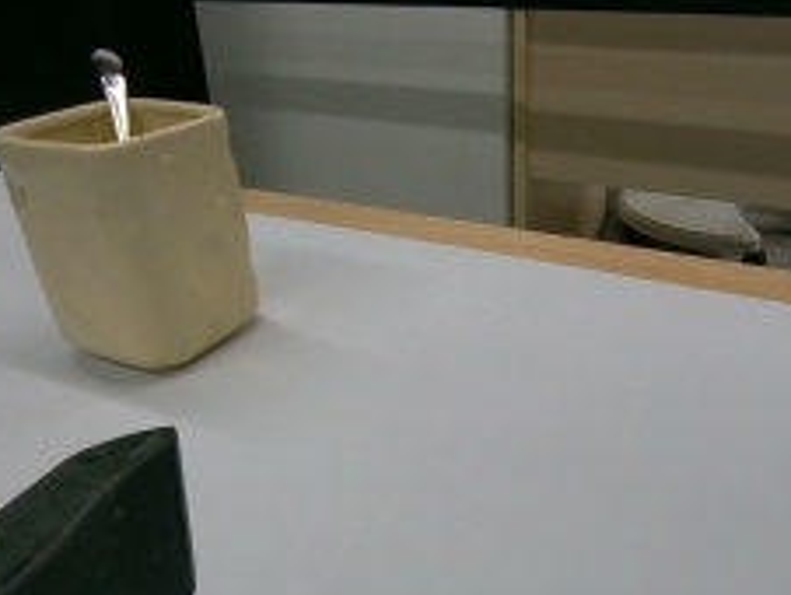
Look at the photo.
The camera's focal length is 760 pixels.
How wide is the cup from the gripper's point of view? about 0.098 m
